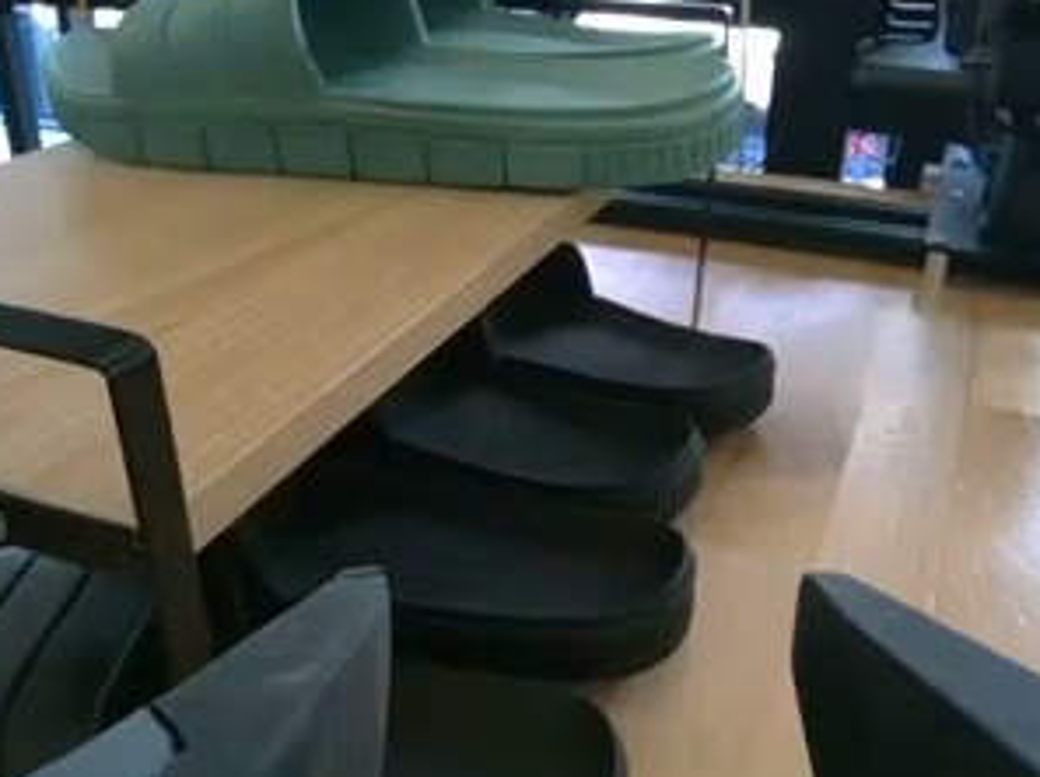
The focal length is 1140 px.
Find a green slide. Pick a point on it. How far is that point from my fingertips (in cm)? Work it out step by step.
Where the fingertips would meet: pixel (602, 630), depth ~ 11.0 cm
Green slide: pixel (271, 71), depth ~ 36.4 cm
Forward = object depth - fingertip depth = 36.4 - 11.0 = 25.4 cm
Right of the fingertips ~ -8.3 cm
Down from the fingertips ~ -13.5 cm
Total distance = sqrt(forward**2 + right**2 + down**2) = sqrt(25.4**2 + (-8.3)**2 + (-13.5)**2) = 29.9 cm
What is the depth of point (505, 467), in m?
0.446
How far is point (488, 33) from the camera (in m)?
0.456
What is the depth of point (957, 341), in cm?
62.0
